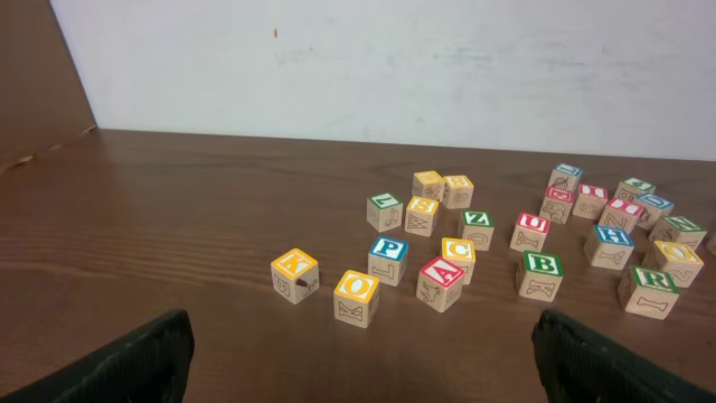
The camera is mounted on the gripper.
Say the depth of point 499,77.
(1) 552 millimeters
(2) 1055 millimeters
1
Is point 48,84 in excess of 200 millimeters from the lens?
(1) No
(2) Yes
2
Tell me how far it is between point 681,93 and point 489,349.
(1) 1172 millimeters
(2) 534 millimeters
2
